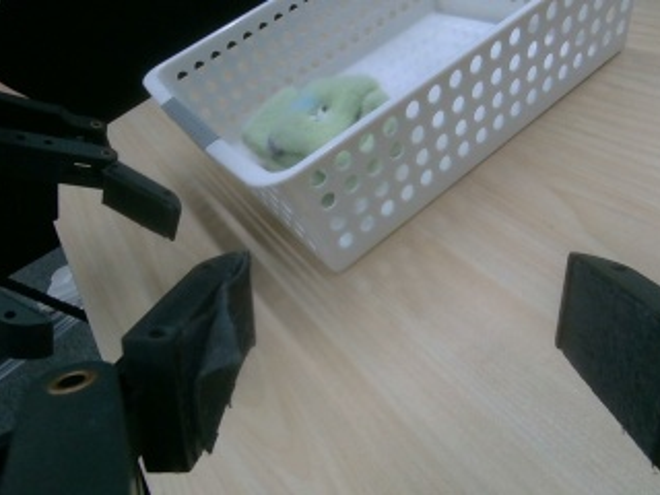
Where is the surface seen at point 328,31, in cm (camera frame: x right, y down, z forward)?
(0.0, -18.6, 38.6)

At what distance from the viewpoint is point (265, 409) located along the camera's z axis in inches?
8.72

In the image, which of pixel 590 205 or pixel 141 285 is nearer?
pixel 590 205

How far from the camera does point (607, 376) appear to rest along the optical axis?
0.08 meters

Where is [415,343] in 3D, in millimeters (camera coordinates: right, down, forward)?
(42, 46, 214)

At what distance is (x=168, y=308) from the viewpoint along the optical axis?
0.07m

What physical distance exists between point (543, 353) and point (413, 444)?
0.225 ft

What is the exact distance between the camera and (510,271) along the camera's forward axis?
219 millimetres

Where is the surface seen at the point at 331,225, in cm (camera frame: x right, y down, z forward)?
(0.1, -1.1, 22.9)

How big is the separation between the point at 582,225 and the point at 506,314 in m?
0.06

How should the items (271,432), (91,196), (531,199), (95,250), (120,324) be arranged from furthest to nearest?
(91,196), (95,250), (120,324), (531,199), (271,432)

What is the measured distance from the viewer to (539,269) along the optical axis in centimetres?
21.4

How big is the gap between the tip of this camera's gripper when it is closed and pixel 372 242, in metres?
0.14

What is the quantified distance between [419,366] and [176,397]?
0.517ft

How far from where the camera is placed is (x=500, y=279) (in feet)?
0.71

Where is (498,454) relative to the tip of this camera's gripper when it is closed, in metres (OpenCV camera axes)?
(0.049, 0.073, 0.060)

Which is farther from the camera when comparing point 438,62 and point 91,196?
point 91,196

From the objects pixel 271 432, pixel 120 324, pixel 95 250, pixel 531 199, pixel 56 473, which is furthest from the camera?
pixel 95 250

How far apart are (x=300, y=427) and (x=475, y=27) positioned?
1.156 ft

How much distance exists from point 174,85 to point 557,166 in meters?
0.27

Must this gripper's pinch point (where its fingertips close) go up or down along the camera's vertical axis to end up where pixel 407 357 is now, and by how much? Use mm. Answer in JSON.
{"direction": "down", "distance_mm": 44}

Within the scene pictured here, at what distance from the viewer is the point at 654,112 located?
24.9cm

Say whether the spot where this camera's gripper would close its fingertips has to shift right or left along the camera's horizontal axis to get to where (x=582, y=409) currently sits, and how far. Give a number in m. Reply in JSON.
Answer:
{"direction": "right", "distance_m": 0.083}

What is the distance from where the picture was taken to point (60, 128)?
22.7 cm

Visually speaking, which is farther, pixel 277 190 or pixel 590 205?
pixel 590 205

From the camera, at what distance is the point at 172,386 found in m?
0.07

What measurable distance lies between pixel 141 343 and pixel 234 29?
1.105ft
